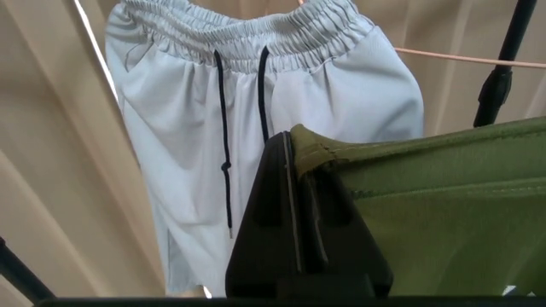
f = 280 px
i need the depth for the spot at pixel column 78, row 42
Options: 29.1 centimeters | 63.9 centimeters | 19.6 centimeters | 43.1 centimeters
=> 43.1 centimeters
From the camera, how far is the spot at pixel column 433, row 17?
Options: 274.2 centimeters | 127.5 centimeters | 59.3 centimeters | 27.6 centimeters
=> 59.3 centimeters
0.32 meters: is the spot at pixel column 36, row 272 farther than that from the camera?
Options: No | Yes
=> Yes
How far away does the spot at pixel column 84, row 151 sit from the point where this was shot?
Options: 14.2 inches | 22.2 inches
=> 22.2 inches
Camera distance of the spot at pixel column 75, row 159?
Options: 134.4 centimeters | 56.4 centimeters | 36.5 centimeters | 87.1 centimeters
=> 56.4 centimeters
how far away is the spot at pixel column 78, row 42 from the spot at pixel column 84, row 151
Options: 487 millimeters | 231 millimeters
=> 231 millimeters
